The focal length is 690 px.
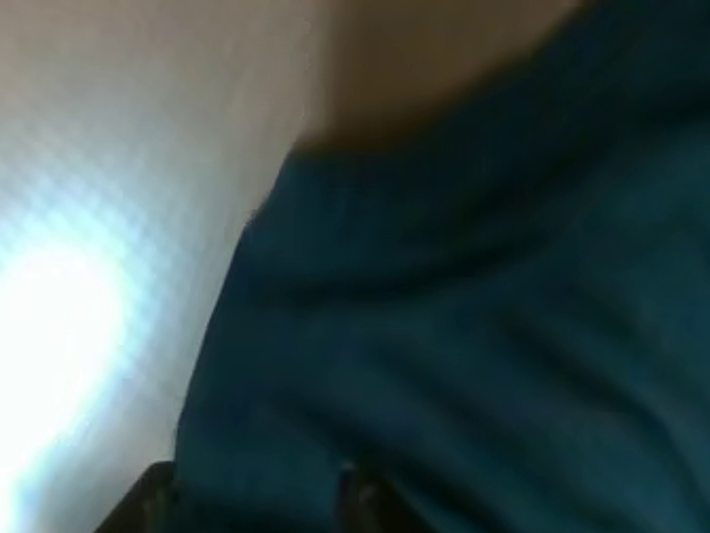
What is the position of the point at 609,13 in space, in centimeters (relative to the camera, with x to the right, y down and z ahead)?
(6.9, -6.9, 19.7)

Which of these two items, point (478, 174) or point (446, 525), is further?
point (446, 525)

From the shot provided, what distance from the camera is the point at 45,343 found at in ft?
0.65

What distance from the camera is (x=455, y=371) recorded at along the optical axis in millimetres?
218

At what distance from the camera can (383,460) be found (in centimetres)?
22.3

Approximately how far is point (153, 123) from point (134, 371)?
7.5 cm

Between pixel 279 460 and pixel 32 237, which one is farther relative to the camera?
pixel 279 460

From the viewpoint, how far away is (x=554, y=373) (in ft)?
0.73

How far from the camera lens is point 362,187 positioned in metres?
0.20

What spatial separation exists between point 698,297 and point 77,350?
0.617 ft

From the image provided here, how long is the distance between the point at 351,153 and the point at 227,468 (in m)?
0.11

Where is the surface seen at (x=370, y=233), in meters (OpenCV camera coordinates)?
(0.004, -0.010, 0.204)

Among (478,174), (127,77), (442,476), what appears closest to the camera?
(127,77)

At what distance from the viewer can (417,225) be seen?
20.5 cm

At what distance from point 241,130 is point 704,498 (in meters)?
0.19

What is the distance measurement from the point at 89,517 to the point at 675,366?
191mm

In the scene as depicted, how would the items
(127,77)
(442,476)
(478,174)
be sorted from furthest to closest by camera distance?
(442,476)
(478,174)
(127,77)

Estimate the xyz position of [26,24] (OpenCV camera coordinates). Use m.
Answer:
(-0.089, -0.066, 0.174)

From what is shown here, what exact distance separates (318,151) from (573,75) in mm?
74

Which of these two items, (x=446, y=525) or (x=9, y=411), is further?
(x=446, y=525)

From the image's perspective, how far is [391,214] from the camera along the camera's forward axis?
0.20 meters

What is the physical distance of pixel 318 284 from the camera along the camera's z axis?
0.673ft

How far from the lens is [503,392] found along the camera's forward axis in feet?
0.73
